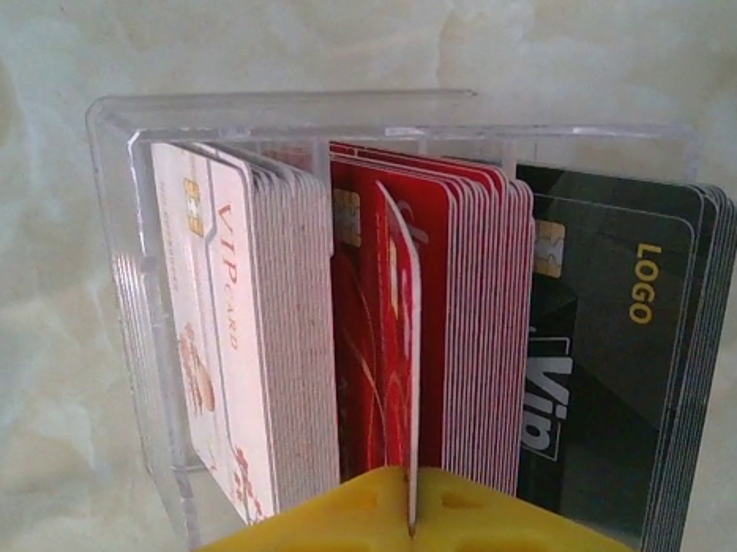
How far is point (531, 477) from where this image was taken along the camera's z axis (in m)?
0.137

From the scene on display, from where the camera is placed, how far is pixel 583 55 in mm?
162

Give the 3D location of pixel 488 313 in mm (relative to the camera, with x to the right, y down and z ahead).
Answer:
(21, 7, 109)

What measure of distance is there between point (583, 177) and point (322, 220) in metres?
0.048

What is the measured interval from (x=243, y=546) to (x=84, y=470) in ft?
0.438

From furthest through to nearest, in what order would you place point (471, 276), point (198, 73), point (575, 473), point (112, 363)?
point (112, 363)
point (198, 73)
point (575, 473)
point (471, 276)

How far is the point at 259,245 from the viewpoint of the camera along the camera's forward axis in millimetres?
108

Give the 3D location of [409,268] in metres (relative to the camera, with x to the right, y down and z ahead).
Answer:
(0.006, -0.001, 0.096)

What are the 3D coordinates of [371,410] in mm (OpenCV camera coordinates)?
(1, 28, 128)

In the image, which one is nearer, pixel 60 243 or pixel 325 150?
pixel 325 150

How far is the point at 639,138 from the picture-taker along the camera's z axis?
0.171 metres

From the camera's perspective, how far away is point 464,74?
0.159 m

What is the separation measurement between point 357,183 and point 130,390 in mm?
100

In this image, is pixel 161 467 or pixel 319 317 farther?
pixel 161 467

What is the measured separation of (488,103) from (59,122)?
0.106m

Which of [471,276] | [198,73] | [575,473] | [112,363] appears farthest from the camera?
[112,363]

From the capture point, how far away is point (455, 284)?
0.105 metres

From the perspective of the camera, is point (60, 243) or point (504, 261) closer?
point (504, 261)

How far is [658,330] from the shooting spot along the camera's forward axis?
0.359 ft

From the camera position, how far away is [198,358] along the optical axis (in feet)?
0.491

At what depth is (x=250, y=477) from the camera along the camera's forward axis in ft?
0.445

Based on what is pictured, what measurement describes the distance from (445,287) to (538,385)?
39mm

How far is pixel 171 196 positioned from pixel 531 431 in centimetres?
9.5
